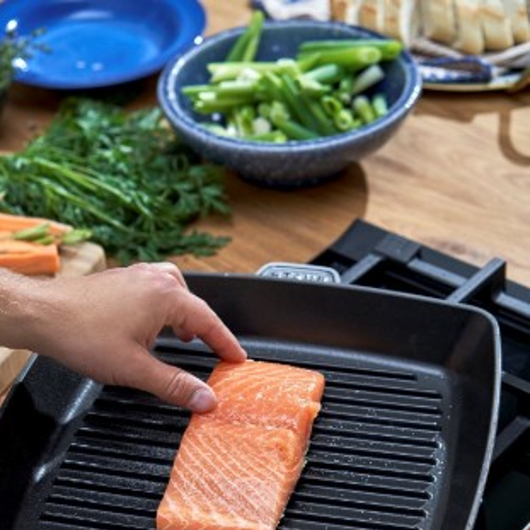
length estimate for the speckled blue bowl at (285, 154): 7 inches.
